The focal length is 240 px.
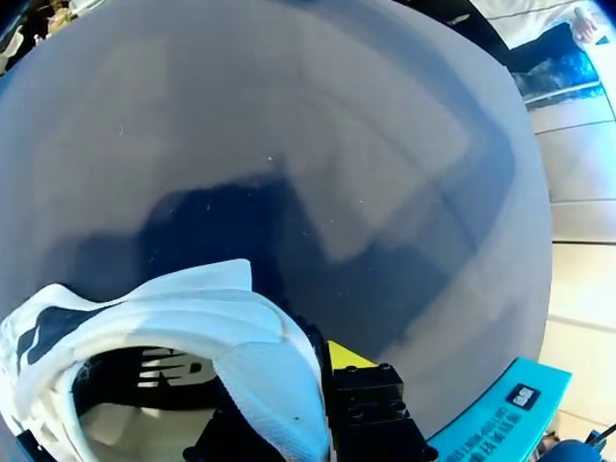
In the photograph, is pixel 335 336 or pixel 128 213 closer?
pixel 128 213

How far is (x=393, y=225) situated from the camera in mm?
192

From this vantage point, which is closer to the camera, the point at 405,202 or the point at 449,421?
the point at 405,202

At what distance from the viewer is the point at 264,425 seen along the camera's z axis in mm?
54

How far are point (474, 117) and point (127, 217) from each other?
0.40m

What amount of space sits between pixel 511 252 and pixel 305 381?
362 millimetres

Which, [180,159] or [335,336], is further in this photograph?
[335,336]

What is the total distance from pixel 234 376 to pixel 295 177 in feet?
0.44

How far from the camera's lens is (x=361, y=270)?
0.591 feet

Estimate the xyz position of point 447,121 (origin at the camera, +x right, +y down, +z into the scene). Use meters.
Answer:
(0.160, -0.130, 0.226)

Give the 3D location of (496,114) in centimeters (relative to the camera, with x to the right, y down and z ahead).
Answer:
(31.4, -20.5, 28.0)

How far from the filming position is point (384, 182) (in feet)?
0.63

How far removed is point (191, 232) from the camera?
144mm

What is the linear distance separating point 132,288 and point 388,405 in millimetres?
162

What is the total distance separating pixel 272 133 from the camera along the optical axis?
16.4cm

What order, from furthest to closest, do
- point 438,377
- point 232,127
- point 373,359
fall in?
point 438,377, point 373,359, point 232,127

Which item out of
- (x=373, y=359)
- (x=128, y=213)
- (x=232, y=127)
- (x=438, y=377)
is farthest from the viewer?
(x=438, y=377)

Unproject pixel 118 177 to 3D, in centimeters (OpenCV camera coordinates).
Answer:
(-13.2, -4.0, 12.8)

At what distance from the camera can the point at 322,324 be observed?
0.17 metres

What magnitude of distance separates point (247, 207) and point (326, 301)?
0.283 feet

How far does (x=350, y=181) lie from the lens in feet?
0.59

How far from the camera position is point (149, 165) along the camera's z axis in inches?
5.35

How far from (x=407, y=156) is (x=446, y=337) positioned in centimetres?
19.2
